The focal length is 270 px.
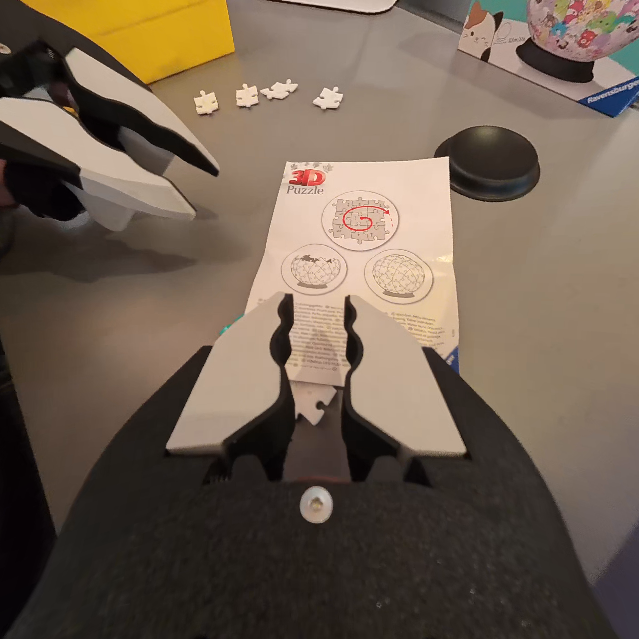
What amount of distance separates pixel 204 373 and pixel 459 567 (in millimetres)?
72

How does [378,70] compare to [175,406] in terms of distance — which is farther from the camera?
[378,70]

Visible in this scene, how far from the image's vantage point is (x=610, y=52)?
0.240 metres

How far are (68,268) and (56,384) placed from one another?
0.100 m

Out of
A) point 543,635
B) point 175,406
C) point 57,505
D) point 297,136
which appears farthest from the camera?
point 297,136

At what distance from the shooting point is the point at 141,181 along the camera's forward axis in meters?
0.152

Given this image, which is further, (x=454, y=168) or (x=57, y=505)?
(x=454, y=168)

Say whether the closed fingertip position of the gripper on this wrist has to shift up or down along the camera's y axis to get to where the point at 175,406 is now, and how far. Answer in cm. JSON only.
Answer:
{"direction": "down", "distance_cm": 3.3}

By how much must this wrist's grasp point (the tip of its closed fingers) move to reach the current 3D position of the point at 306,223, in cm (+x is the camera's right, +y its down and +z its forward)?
(-1.1, -7.2, 8.7)

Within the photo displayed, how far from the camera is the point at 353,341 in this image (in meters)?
0.098

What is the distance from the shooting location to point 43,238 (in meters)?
0.238

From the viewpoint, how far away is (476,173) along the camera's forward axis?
226 millimetres

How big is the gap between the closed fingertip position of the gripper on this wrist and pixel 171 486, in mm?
103

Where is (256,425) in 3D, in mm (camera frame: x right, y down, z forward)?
(-16, 26, 67)

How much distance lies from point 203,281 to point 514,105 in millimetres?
359

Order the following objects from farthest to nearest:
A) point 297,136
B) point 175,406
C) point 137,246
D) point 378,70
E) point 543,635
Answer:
1. point 378,70
2. point 297,136
3. point 137,246
4. point 175,406
5. point 543,635

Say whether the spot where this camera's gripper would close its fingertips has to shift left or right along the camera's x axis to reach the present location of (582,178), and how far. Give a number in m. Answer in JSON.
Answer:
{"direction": "right", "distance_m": 0.230}

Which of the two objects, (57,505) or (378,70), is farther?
(378,70)

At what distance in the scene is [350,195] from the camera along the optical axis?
24.0cm

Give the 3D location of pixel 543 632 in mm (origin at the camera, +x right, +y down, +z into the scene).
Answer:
(31, 43, 37)

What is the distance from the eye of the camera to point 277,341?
96 millimetres

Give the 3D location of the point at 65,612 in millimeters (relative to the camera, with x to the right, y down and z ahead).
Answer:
(-36, 42, 38)

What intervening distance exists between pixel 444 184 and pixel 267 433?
0.251 metres

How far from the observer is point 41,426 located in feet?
0.568

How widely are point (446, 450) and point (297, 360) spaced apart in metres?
0.127

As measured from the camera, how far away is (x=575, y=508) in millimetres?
142

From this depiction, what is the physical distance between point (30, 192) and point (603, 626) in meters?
0.268
